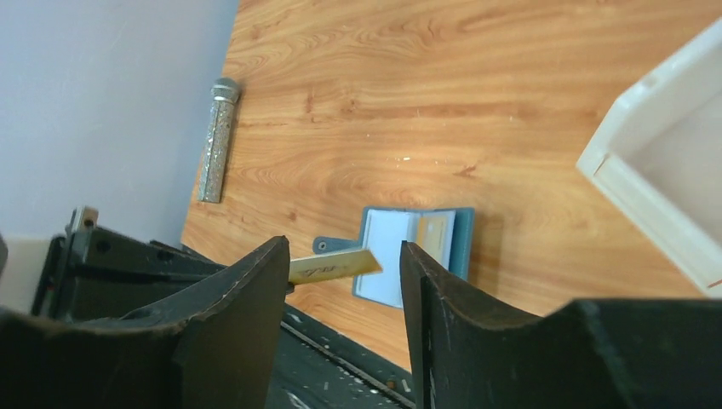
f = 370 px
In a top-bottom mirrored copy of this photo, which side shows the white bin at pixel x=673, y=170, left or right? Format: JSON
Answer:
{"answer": "right"}
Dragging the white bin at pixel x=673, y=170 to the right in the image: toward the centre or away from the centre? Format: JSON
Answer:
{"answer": "away from the centre"}
